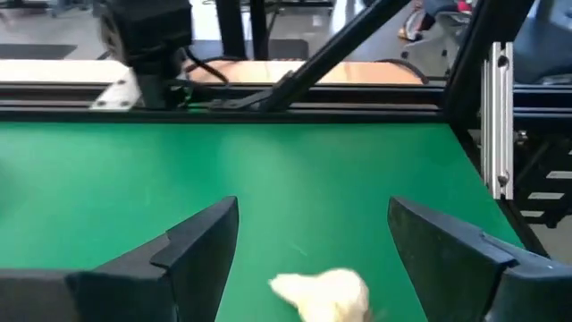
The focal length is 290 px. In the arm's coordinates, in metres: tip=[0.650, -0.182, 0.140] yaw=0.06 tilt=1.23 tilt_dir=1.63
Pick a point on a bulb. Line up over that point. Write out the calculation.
Bulb: pixel (323, 291)
Spot straight below the gripper: below the picture
Gap right in the picture ≈ 0.011 m
Gap up in the picture ≈ 0.014 m
Picture right, in the arm's axes = (cos(yaw), sin(yaw)) = (cos(0.06), sin(0.06)) = (0.998, 0.060)
Picture up, in the arm's axes = (-sin(yaw), cos(yaw)) = (-0.060, 0.998)
Move = gap right × picture right + gap up × picture up = 0.011 × (0.998, 0.060) + 0.014 × (-0.060, 0.998) = (0.010, 0.015) m
Goal = tip + move = (0.650, -0.182) + (0.010, 0.015) = (0.660, -0.167) m
Length of the move = √(0.010² + 0.015²) = 0.018 m
Lined up before moving (within 0.02 m)? 0.018 < 0.02, so yes
